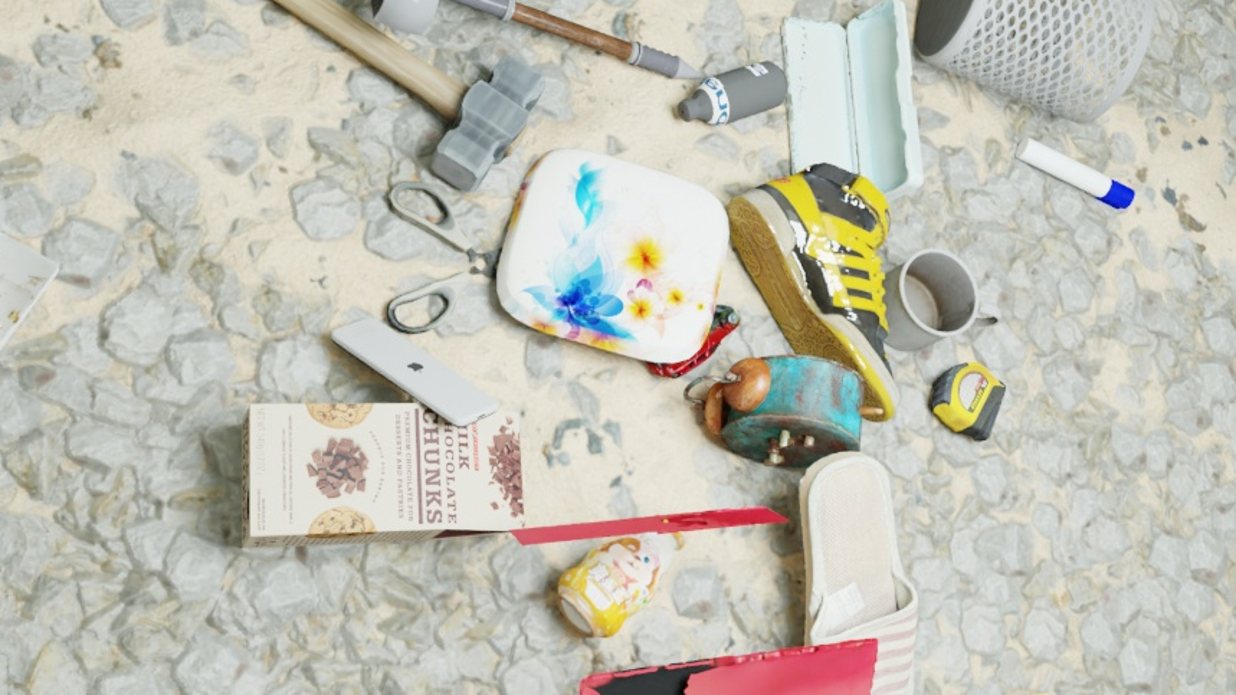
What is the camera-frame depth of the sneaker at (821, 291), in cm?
118.8
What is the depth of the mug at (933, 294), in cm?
123.4
